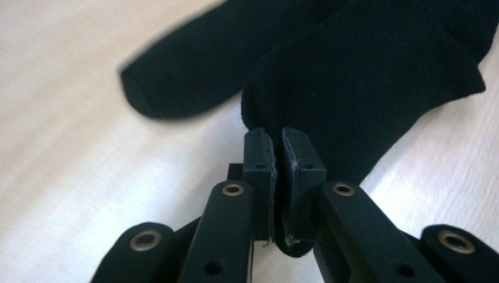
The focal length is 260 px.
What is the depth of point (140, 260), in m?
0.054
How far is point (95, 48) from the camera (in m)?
0.187
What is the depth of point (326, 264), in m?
0.069
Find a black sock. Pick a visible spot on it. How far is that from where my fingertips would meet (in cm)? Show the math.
Where the fingertips would meet: at (271, 158), depth ≈ 11.4 cm
Black sock: at (347, 86), depth ≈ 13.3 cm
Forward = object depth - fingertip depth = 13.3 - 11.4 = 1.9 cm
Right of the fingertips ≈ 4.2 cm
Down from the fingertips ≈ -3.6 cm
Total distance = √(forward² + right² + down²) = √(1.9² + 4.2² + (-3.6)²) = 5.8 cm
